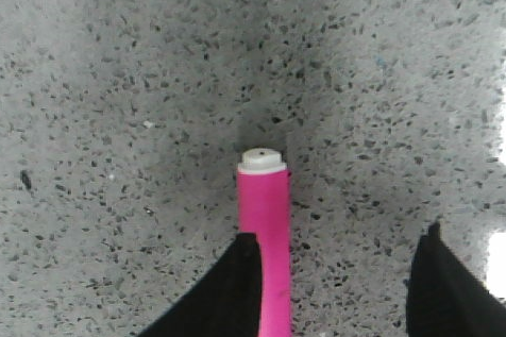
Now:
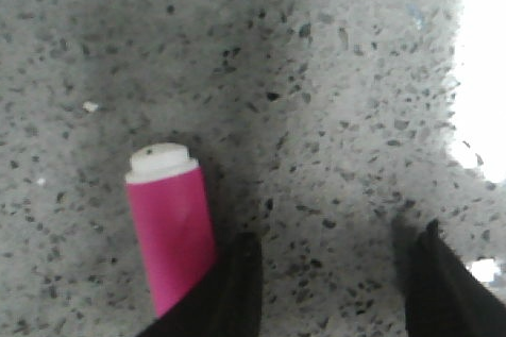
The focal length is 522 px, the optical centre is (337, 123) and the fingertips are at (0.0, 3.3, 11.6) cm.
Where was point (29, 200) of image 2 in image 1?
[102, 190]
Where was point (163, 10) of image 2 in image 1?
[201, 57]
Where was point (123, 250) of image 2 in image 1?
[167, 229]
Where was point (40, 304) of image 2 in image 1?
[107, 267]
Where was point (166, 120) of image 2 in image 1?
[200, 135]
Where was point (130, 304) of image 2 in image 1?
[170, 270]
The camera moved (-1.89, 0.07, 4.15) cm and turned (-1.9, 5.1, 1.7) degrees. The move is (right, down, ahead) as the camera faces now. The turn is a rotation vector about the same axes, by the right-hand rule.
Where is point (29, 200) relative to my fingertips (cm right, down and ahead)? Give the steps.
Same point in image 1: (102, 190)
Lens distortion: small
With the camera's turn undone = (102, 190) rotated by (1.9, -5.1, -1.7) degrees = (47, 183)
Parallax in x = 47 - 29 = 18 px
Pixels from centre = 47 - 337 = -290 px
Depth = (focal length · move right - pixels from centre · move ahead) / parallax = (522 · (-1.89) - (-290) · 4.15) / 18 = (-986.58 - (-1203.5)) / 18 = 216.92 / 18 = 12.1 cm
Right of the camera = (x - centre x) · depth / focal length = (29 - 337) · 12.1 / 522 = -7.1 cm
Down from the camera = (y - centre y) · depth / focal length = (200 - 123) · 12.1 / 522 = 1.8 cm
Offset = (right, down, depth) - fingertips = (-7.1, 1.8, 12.1) - (0.0, 3.3, 11.6) = (-7.1, -1.5, 0.5) cm
If I closed now, would that point be between the fingertips? no
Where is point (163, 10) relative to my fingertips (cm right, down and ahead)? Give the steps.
Same point in image 1: (201, 57)
Lens distortion: small
With the camera's turn undone = (201, 57) rotated by (1.9, -5.1, -1.7) degrees = (147, 42)
Parallax in y = 42 - 10 = 32 px
Pixels from centre = 42 - 123 = -81 px
Depth = (focal length · move down - pixels from centre · move ahead) / parallax = (522 · 0.07 - (-81) · 4.15) / 32 = (36.54 - (-336.15)) / 32 = 372.69 / 32 = 11.6 cm
Right of the camera = (x - centre x) · depth / focal length = (163 - 337) · 11.6 / 522 = -3.9 cm
Down from the camera = (y - centre y) · depth / focal length = (10 - 123) · 11.6 / 522 = -2.5 cm
Offset = (right, down, depth) - fingertips = (-3.9, -2.5, 11.6) - (0.0, 3.3, 11.6) = (-3.9, -5.8, 0.0) cm
If I closed now, would that point be between the fingertips? no
